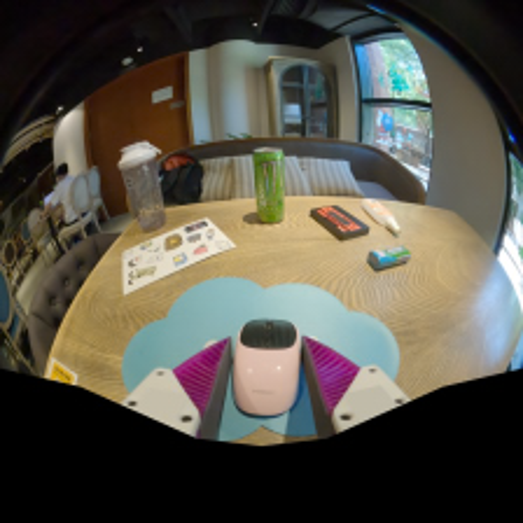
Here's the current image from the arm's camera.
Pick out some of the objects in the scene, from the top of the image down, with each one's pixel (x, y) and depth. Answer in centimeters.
- green drink can: [269, 164]; 34.3 cm
- clear plastic shaker bottle: [138, 169]; 33.9 cm
- brown sofa: [377, 173]; 120.5 cm
- striped cushion: [325, 178]; 109.3 cm
- striped cushion: [218, 178]; 121.2 cm
- striped cushion: [243, 183]; 109.1 cm
- black backpack: [180, 185]; 110.8 cm
- black and red box: [339, 222]; 38.1 cm
- white sticker sheet: [162, 255]; 35.2 cm
- blue green small pack: [391, 257]; 28.2 cm
- blue cloud-shaped placemat: [215, 309]; 24.7 cm

